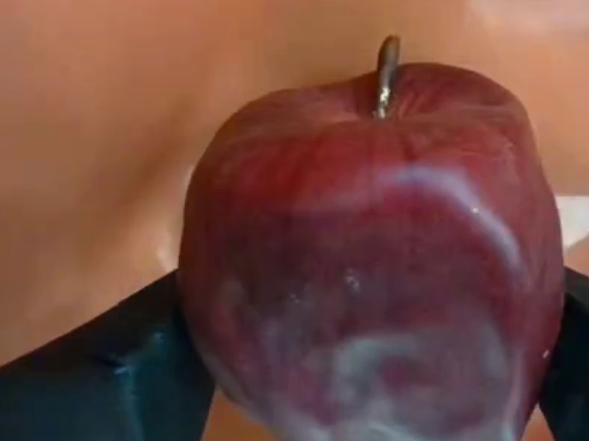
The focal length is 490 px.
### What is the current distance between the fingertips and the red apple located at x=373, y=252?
The fingertips are 4.7 cm from the red apple located at x=373, y=252.

